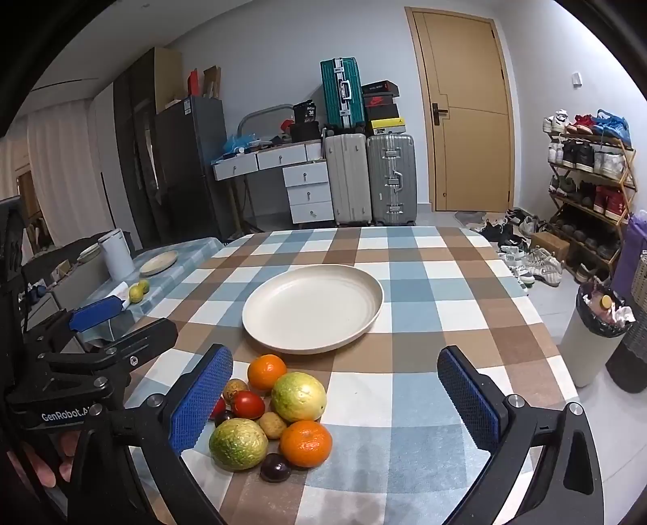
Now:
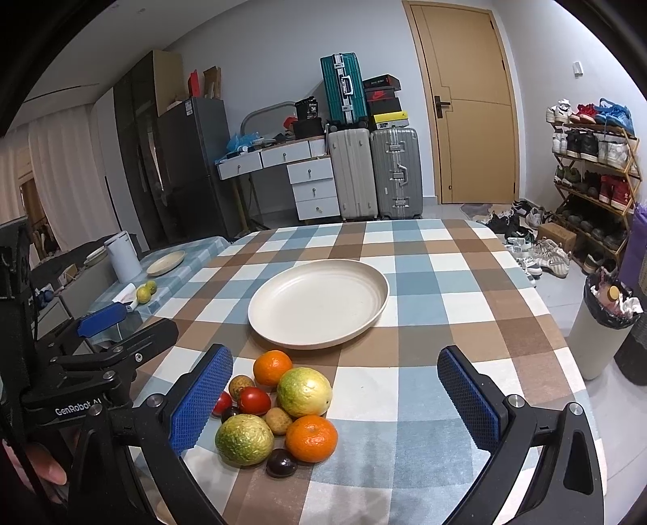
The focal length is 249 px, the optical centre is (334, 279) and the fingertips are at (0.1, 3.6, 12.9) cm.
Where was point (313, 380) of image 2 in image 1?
[308, 385]
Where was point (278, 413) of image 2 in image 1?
[272, 417]
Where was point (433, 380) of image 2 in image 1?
[428, 385]
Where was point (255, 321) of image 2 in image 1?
[249, 324]
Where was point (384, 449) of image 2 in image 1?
[377, 454]
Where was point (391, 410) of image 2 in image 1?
[384, 416]
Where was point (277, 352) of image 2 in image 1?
[271, 356]
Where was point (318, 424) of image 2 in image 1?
[313, 429]
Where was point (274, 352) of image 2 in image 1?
[268, 356]
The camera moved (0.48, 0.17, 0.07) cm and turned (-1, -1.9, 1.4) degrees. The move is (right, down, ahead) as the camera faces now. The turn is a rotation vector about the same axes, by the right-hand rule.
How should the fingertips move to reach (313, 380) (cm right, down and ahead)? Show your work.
Match in image 1: (308, 385)
Lens distortion: small
Without the rotation = (308, 385) rotated by (1, 1.9, -1.4) degrees = (319, 380)
Shift in x = 319 - 313 = 6 px, too small to triangulate
Depth: about 22.2 cm
Right of the camera: about -2.0 cm
Down from the camera: about 9.6 cm
From the fingertips = (right, down, depth) - fingertips = (-2.0, 9.6, 22.2) - (0.1, 3.6, 12.9) = (-2.1, 6.0, 9.3) cm
Between the fingers? no
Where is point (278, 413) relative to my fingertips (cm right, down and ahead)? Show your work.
Match in image 1: (272, 417)
Lens distortion: too large to triangulate
Depth: about 21.6 cm
Right of the camera: about -5.6 cm
Down from the camera: about 13.2 cm
From the fingertips = (right, down, depth) - fingertips = (-5.6, 13.2, 21.6) - (0.1, 3.6, 12.9) = (-5.7, 9.6, 8.7) cm
Between the fingers? no
